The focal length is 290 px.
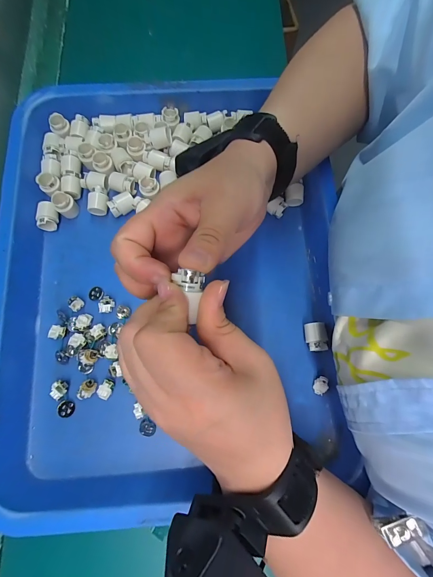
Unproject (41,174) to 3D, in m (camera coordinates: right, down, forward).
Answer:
(-0.189, -0.123, 0.312)

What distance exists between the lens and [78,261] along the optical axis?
31.7 cm

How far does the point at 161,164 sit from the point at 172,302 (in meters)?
0.240

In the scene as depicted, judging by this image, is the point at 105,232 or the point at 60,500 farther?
the point at 105,232

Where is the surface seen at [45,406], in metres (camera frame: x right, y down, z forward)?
(-0.168, 0.116, 0.286)

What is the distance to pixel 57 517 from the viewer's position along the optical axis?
0.232m

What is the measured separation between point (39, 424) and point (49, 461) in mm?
35

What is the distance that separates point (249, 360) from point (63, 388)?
0.689 ft

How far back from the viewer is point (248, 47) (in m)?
1.144

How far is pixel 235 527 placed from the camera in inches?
6.03

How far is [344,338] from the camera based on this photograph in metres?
0.213

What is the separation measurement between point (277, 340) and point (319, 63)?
0.823ft

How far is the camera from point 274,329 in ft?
0.989

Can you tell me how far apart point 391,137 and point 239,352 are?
19.9cm

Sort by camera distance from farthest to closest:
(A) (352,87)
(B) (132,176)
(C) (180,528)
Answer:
(B) (132,176) → (A) (352,87) → (C) (180,528)

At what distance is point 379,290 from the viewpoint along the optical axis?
190 mm

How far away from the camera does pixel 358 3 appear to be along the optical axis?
10.01 inches

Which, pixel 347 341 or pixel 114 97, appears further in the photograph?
pixel 114 97

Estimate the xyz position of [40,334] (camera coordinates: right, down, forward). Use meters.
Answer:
(-0.182, 0.048, 0.300)

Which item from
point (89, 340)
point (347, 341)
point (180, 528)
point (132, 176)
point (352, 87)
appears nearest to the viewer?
point (180, 528)

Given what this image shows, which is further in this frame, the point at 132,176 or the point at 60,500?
the point at 132,176

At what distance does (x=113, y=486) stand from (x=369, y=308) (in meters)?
0.257

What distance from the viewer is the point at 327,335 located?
0.284m
